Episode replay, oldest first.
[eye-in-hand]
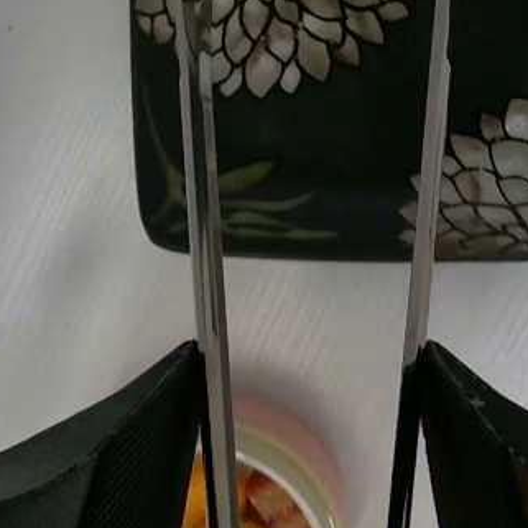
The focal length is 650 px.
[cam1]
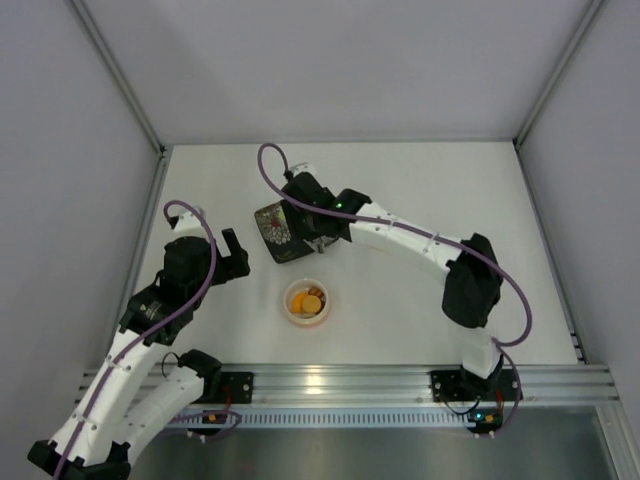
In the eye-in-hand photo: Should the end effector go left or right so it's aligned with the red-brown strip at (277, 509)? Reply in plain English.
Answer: Left, I think.
